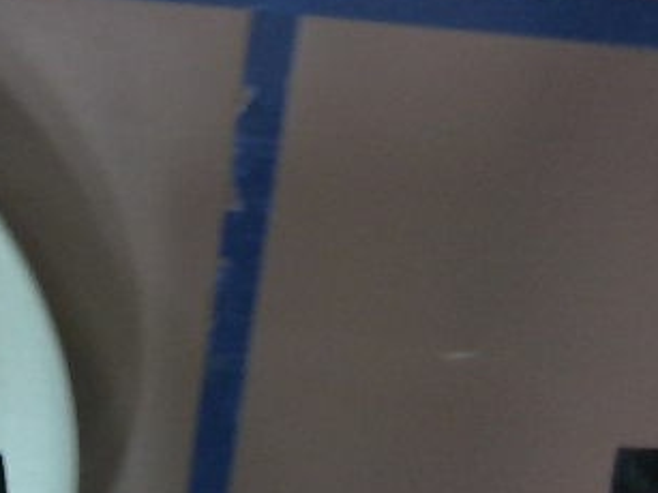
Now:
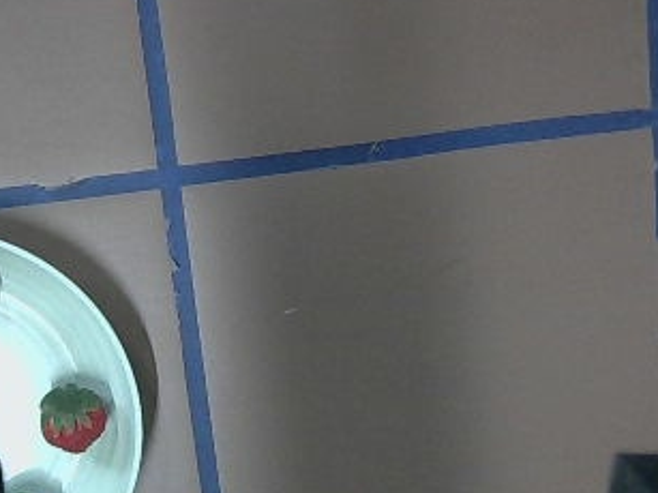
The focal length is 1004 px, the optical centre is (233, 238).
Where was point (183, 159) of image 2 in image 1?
out of view
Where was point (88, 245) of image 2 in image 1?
[53, 104]
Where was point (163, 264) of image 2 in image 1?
[215, 187]
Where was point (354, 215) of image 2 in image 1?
out of view
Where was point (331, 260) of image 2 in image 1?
[601, 267]
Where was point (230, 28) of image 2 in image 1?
out of view
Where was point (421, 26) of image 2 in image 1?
out of view
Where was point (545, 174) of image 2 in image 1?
out of view
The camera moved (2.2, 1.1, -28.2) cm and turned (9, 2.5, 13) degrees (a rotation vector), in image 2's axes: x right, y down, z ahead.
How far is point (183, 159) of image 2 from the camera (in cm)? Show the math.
Match in image 1: out of view, so can't triangulate
Depth ≈ 48.2 cm
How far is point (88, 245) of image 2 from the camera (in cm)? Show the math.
Match in image 1: (53, 104)
Lens distortion: small
With the camera's turn undone = (53, 104) rotated by (-9, -2.5, -13) degrees = (1, 310)
Disparity in x = 1 − 88 = -87 px
Pixels from centre = 1 − 233 = -232 px
Depth = (focal length × move right − pixels from centre × move ahead) ÷ disparity = (1004 × 2.2 − (-232) × (-28.2)) ÷ (-87) = (2208.8 − 6542.4) ÷ (-87) = -4333.6 ÷ (-87) = 49.8 cm
